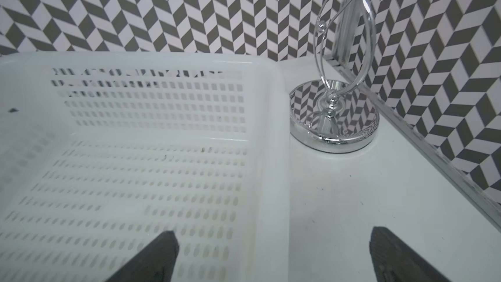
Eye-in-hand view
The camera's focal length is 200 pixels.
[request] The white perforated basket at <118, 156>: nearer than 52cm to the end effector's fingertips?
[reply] Yep
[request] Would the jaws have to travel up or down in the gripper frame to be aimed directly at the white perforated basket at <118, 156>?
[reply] Down
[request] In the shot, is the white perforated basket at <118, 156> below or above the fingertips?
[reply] Above
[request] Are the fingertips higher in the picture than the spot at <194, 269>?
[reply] Yep
